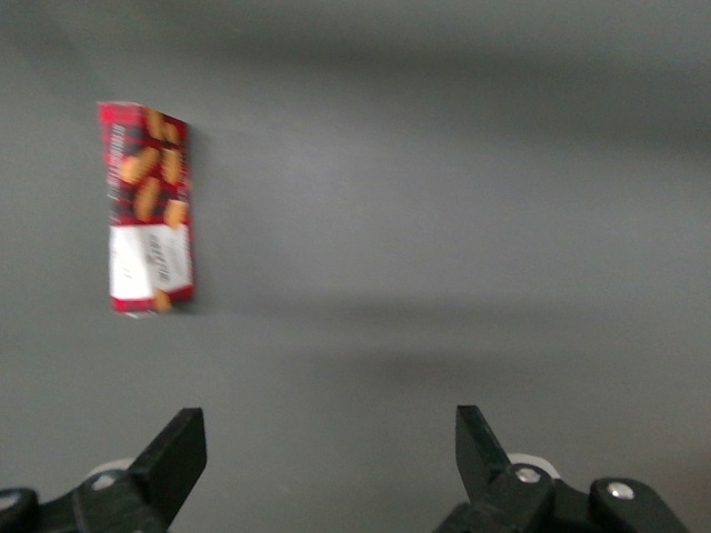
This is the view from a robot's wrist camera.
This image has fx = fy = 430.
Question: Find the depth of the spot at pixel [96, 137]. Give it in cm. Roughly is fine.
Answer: 52

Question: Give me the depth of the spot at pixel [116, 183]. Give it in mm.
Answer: 426

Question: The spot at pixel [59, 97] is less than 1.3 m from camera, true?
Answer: Yes.

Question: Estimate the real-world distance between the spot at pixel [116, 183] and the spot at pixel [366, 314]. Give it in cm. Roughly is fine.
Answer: 31

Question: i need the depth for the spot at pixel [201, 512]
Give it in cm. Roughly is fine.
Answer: 58

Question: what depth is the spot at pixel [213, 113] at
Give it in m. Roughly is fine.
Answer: 0.51

